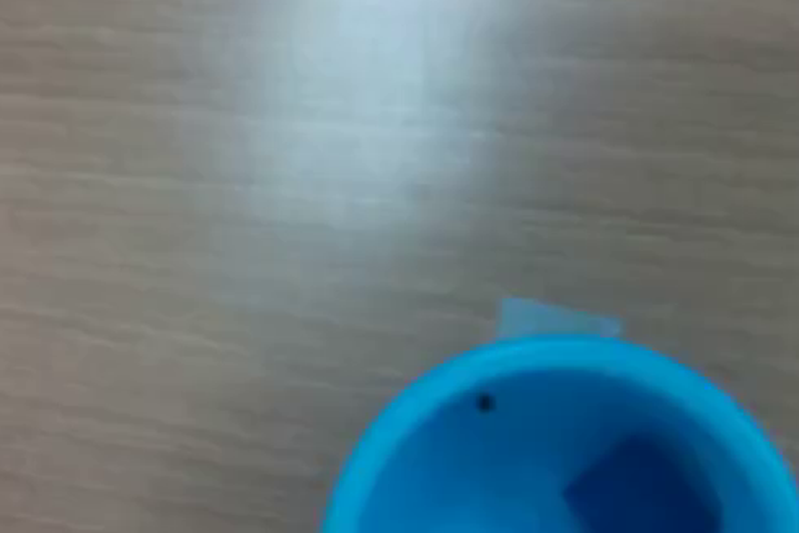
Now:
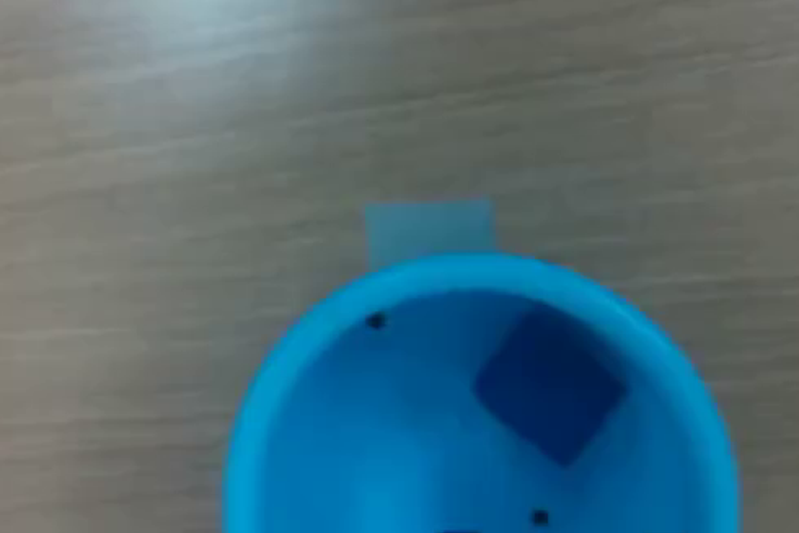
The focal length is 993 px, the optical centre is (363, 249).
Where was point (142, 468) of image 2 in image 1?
[227, 487]
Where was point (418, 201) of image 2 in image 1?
[550, 303]
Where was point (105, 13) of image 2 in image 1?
[315, 70]
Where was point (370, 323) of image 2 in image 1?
[480, 402]
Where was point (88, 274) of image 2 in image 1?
[232, 292]
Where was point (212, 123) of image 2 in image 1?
[382, 186]
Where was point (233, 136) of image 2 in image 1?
[397, 202]
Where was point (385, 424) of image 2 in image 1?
[469, 505]
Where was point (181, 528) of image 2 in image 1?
out of view
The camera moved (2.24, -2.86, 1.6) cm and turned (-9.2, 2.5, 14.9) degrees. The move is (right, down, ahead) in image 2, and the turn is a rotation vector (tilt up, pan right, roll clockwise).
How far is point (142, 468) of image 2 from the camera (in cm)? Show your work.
In image 1: (227, 487)
Lens distortion: small
Without the rotation = (227, 487) rotated by (9.2, -2.5, -14.9) degrees = (232, 357)
Parallax in y = 357 - 468 = -111 px
Pixels from centre = 357 - 249 = 108 px
Depth = (focal length · move down - pixels from centre · move ahead) / parallax = (993 · (-2.86) - 108 · 1.6) / (-111) = (-2839.98 - 172.8) / (-111) = -3012.78 / (-111) = 27.1 cm
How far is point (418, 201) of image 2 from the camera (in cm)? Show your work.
In image 1: (550, 303)
Lens distortion: small
Without the rotation = (550, 303) rotated by (9.2, -2.5, -14.9) degrees = (494, 101)
Parallax in y = 101 - 201 = -100 px
Pixels from centre = 101 - 249 = -148 px
Depth = (focal length · move down - pixels from centre · move ahead) / parallax = (993 · (-2.86) - (-148) · 1.6) / (-100) = (-2839.98 - (-236.8)) / (-100) = -2603.18 / (-100) = 26.0 cm
